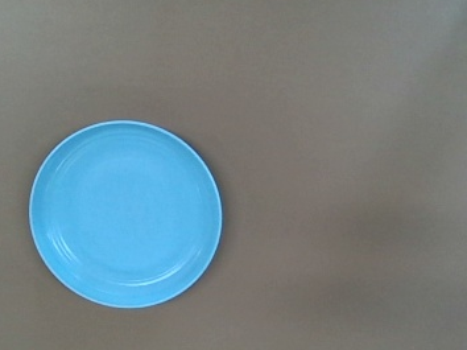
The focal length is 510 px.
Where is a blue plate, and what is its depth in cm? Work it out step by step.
Position in the image: (125, 201)
Edges: (29, 213), (220, 213)
Apparent span = 220 - 29 = 191 px
Actual span: about 20.0 cm
Depth = focal length * actual span / apparent span = 510 * 20.0 / 191 = 53.4 cm
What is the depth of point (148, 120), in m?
0.527
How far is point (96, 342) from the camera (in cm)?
58.1
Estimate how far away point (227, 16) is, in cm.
50.5
